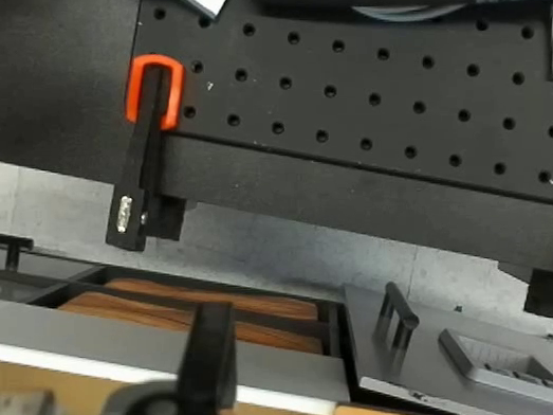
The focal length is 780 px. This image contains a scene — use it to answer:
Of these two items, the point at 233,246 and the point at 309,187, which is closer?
the point at 309,187

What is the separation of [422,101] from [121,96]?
215 mm

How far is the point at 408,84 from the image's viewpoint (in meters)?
0.543

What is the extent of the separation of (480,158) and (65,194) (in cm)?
82.3

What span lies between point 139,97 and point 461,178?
0.232 m

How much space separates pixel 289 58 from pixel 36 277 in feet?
1.850

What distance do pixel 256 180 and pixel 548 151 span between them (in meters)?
0.206

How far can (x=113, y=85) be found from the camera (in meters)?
0.568

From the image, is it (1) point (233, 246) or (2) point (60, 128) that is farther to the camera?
(1) point (233, 246)

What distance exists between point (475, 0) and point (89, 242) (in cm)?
85.4

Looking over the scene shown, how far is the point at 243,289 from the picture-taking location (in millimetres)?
1167

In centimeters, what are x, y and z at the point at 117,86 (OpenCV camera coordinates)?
(-11.3, -8.6, 56.8)

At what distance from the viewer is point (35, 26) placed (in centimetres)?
57.1

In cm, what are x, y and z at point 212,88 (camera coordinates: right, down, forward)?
(-4.5, -8.4, 55.5)

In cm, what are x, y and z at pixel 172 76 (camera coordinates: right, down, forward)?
(-7.2, -9.1, 55.1)

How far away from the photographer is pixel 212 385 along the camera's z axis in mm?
123

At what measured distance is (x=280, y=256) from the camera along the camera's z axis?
1260 millimetres

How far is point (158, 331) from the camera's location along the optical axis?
736mm

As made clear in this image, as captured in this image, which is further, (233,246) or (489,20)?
(233,246)

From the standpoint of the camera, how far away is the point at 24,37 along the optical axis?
572 millimetres

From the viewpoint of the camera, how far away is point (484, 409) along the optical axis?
623 mm
